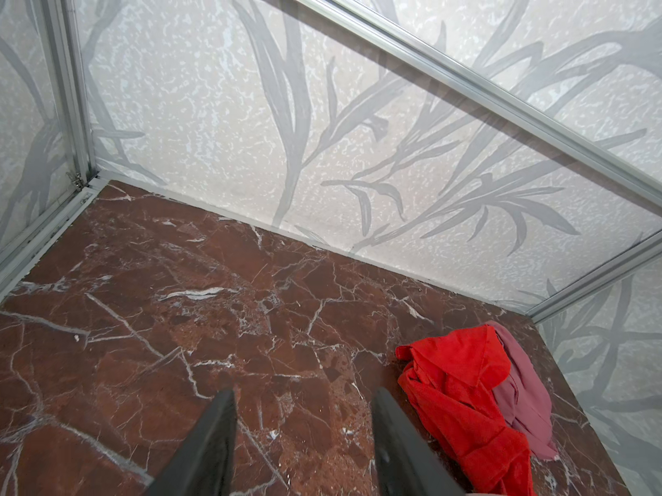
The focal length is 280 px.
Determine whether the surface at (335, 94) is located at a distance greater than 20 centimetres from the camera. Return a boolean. True
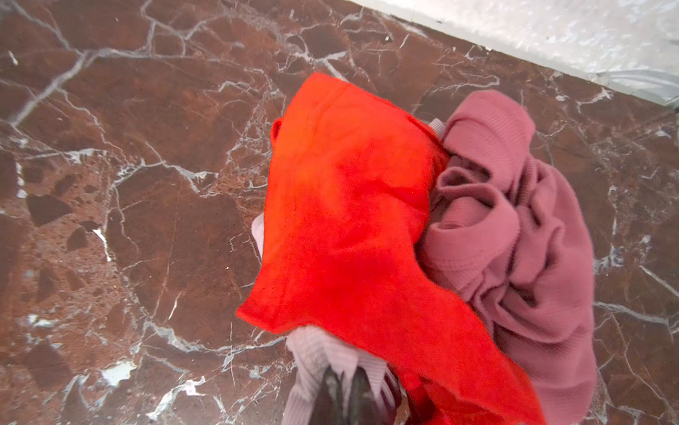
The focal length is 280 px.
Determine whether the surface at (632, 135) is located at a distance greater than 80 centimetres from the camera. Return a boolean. False
